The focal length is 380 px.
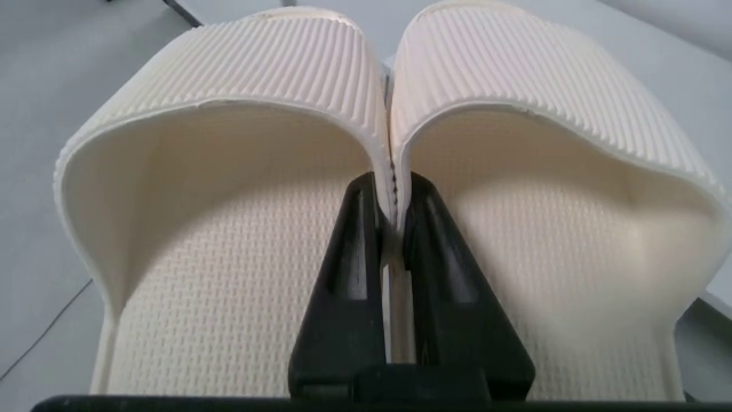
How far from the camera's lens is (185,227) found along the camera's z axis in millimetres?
206

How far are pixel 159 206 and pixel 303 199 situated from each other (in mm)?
80

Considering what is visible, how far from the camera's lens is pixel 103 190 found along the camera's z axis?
0.583ft

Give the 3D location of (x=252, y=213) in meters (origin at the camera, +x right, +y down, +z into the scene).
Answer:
(-0.063, 0.005, 0.213)

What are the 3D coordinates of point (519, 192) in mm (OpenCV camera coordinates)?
(84, -6, 197)

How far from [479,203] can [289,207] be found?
10.5 centimetres

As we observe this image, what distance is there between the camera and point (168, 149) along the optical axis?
0.199m

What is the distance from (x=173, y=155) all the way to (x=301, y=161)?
6.9 centimetres

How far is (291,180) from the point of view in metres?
0.216

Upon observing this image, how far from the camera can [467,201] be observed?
0.192 m

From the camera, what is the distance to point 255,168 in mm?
214

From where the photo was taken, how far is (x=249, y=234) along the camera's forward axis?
208mm

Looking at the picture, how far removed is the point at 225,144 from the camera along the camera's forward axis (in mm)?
204

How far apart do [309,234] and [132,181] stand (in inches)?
3.75

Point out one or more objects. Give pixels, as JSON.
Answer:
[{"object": "slippers", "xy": [229, 239]}]
